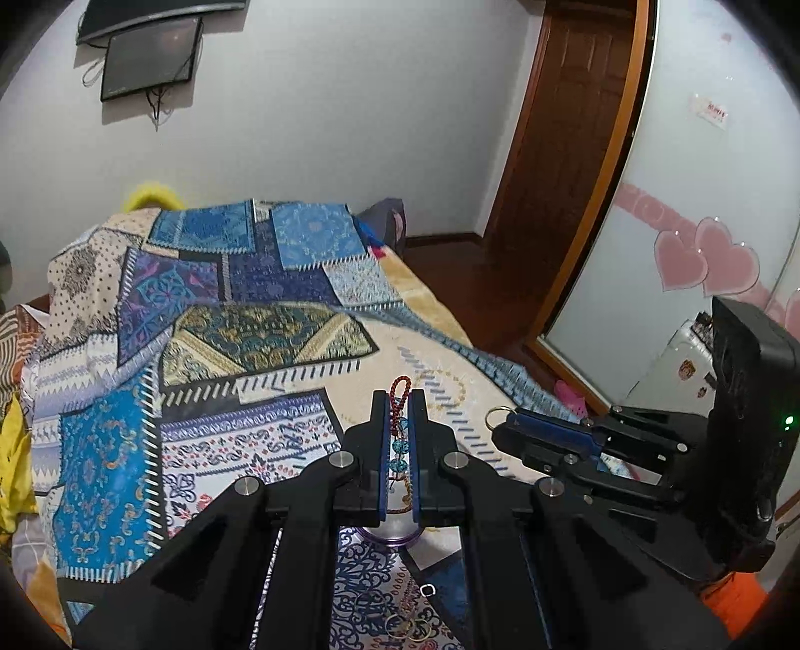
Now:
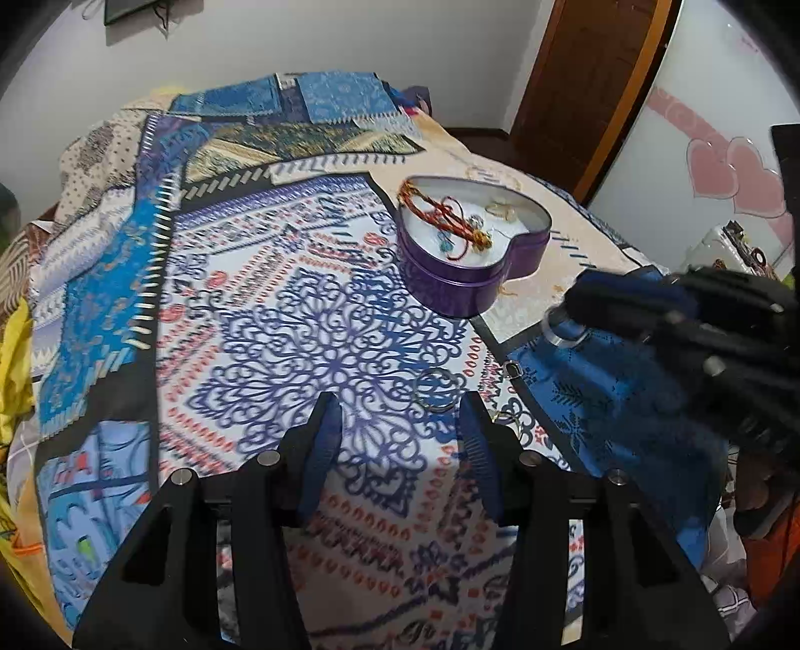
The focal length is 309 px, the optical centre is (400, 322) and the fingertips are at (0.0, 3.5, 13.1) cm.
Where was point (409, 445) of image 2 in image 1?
[351, 637]
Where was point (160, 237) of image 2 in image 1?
[150, 445]
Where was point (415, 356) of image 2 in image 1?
[356, 581]
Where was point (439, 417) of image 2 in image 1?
[372, 621]
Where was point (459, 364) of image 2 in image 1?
[388, 586]
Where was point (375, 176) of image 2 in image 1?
[330, 393]
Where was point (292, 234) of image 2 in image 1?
[260, 465]
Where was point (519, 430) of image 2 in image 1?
[429, 628]
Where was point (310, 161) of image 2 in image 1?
[271, 377]
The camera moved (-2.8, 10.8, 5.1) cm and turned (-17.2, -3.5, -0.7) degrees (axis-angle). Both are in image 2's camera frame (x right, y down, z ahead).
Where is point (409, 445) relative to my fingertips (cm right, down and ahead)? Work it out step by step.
Match in image 1: (351, 637)
Lens distortion: too large to triangulate
Estimated depth ≈ 12.2 cm
Right of the camera ≈ 0.4 cm
Down from the camera ≈ 5.2 cm
Offset = (right, down, depth) - fingertips = (0.4, 5.2, 12.2) - (0.0, 3.5, 13.1) = (0.4, 1.7, -0.9) cm
Between the fingers? maybe
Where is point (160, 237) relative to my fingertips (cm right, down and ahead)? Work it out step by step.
Match in image 1: (150, 445)
Lens distortion: too large to triangulate
Estimated depth ≈ 17.3 cm
Right of the camera ≈ -18.1 cm
Down from the camera ≈ -6.4 cm
Offset = (right, down, depth) - fingertips = (-18.1, -6.4, 17.3) - (0.0, 3.5, 13.1) = (-18.1, -9.9, 4.2) cm
Between the fingers? no
